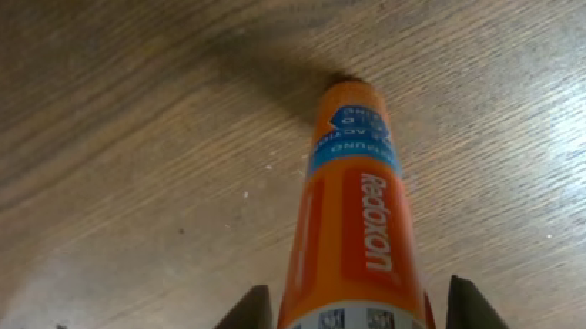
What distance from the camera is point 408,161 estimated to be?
0.193m

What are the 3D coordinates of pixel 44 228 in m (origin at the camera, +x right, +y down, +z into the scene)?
(-0.109, 0.028, 0.219)

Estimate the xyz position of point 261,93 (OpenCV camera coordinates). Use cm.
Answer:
(-1.2, -2.8, 18.5)

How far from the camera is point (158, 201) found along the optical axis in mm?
209

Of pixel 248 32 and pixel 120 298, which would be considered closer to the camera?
pixel 248 32

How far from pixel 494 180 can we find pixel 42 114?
19.0cm

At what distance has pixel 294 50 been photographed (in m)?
0.177

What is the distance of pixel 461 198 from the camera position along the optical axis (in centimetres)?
20.0

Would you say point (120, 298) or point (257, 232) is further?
point (120, 298)

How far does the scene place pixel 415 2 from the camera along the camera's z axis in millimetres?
166

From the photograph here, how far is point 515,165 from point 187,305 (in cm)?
16.7

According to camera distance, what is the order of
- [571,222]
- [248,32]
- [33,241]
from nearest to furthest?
1. [248,32]
2. [571,222]
3. [33,241]

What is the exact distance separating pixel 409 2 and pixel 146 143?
0.120m

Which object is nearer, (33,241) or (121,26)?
(121,26)

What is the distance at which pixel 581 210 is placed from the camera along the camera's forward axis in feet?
0.650

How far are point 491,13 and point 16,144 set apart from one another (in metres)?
0.198

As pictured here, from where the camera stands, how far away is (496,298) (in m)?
0.221

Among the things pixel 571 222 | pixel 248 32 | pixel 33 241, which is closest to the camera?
pixel 248 32

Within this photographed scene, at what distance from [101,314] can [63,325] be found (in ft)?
0.070

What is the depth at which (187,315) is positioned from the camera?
0.236 metres

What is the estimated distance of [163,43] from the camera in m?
0.179

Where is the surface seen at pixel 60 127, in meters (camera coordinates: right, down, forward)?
(-0.093, -0.015, 0.197)

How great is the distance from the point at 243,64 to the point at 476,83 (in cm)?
9.3
